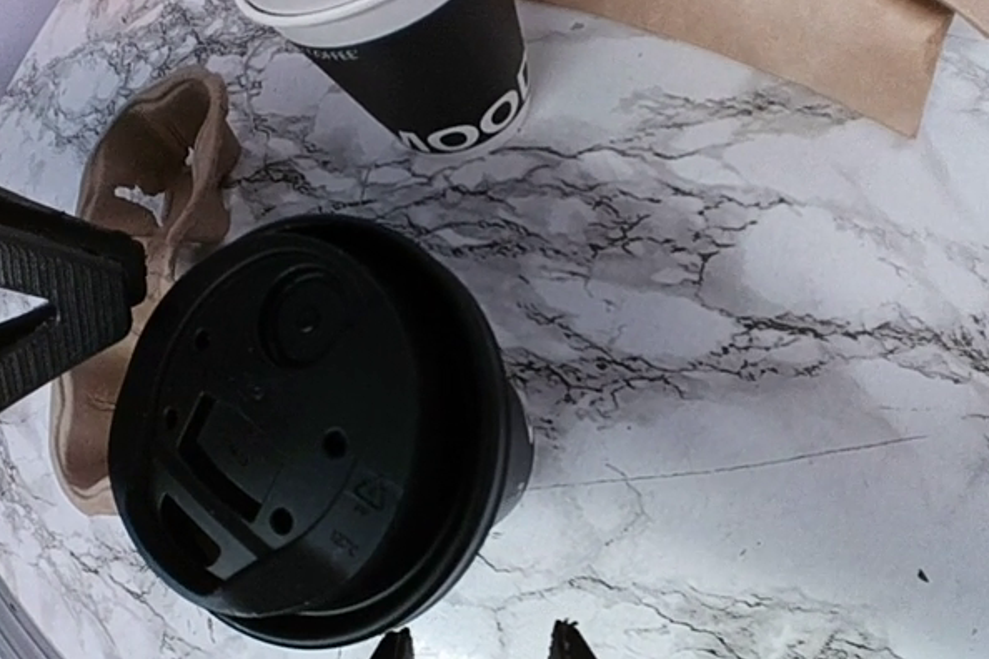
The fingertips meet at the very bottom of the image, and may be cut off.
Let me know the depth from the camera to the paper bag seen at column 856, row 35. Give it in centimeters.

about 16.7cm

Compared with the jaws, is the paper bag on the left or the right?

right

